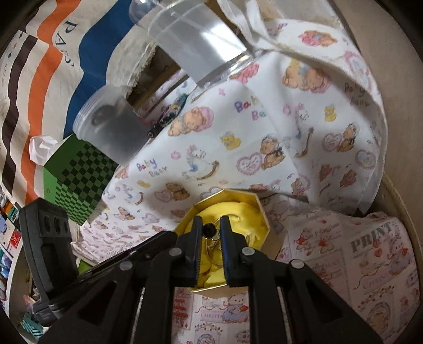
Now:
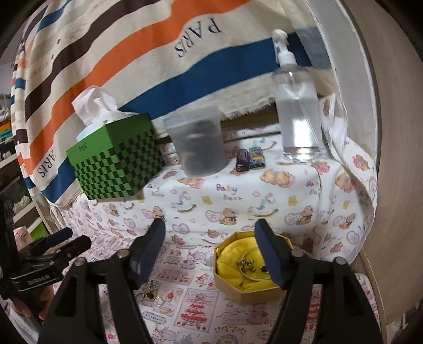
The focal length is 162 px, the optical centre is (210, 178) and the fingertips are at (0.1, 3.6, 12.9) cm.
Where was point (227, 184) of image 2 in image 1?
[144, 160]
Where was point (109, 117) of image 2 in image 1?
[49, 155]
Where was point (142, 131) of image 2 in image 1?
[82, 146]
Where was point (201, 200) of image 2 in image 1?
[140, 186]
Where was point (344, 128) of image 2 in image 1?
[256, 7]
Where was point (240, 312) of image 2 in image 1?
[215, 307]
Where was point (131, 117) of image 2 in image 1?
[65, 142]
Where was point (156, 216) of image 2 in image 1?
[125, 216]
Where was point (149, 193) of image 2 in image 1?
[106, 198]
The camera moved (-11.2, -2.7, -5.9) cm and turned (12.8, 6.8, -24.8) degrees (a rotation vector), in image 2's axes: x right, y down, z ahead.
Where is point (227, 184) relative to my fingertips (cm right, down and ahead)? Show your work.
Same point in image 1: (144, 160)
Lens distortion: small
Corrected for the turn = (144, 160) rotated by (-12.8, -6.8, 24.8) degrees = (129, 164)
Disparity in x = 129 - 227 = -98 px
Pixels from centre = 129 - 210 = -81 px
Depth = (focal length * move right - pixels from centre * move ahead) / disparity = (162 * (-11.2) - (-81) * (-5.9)) / (-98) = (-1814.4 - 477.9) / (-98) = -2292.3 / (-98) = 23.4 cm
Right of the camera = (x - centre x) * depth / focal length = (227 - 210) * 23.4 / 162 = 2.5 cm
Down from the camera = (y - centre y) * depth / focal length = (184 - 178) * 23.4 / 162 = 0.9 cm
Offset = (right, down, depth) - fingertips = (2.5, 0.9, 23.4) - (0.1, 3.6, 12.9) = (2.4, -2.7, 10.5) cm
Between the fingers? no
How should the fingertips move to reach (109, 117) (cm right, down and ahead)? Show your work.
Same point in image 1: (49, 155)
Lens distortion: too large to triangulate
Depth by eye ~ 23.5 cm
Right of the camera ~ -18.0 cm
Down from the camera ~ -10.8 cm
Offset = (right, down, depth) - fingertips = (-18.0, -10.8, 23.5) - (0.1, 3.6, 12.9) = (-18.1, -14.4, 10.6) cm
Between the fingers? no
